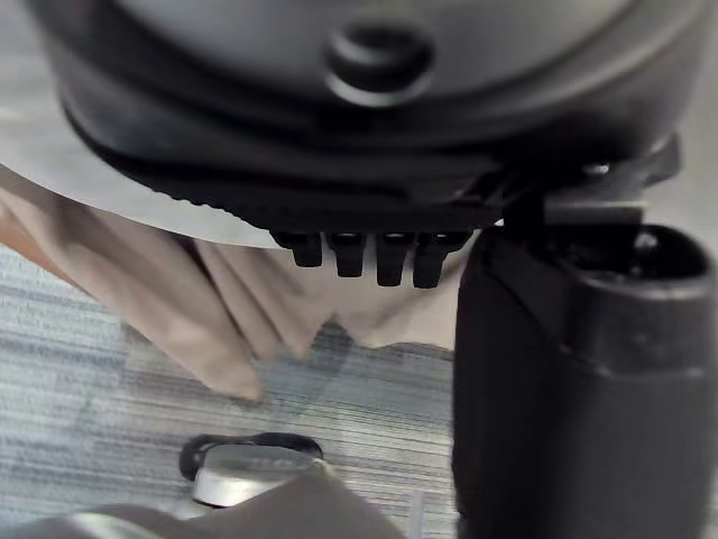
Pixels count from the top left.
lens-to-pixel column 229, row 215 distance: 11.0 centimetres
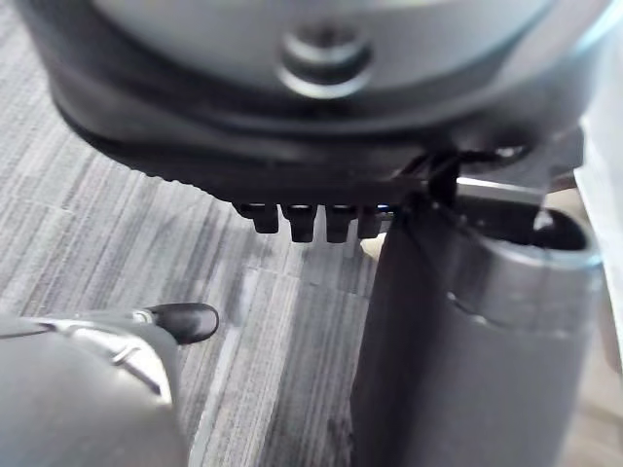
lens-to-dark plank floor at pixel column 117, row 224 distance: 56.9 centimetres
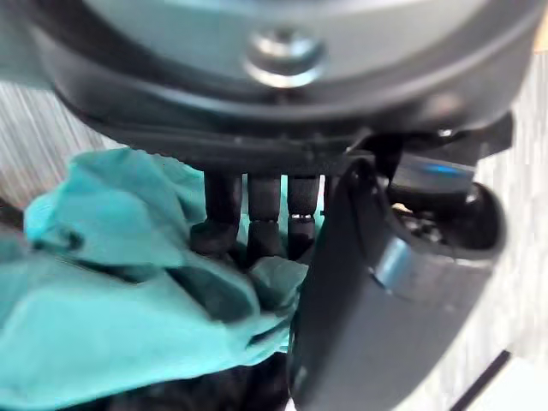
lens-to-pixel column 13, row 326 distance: 7.9 centimetres
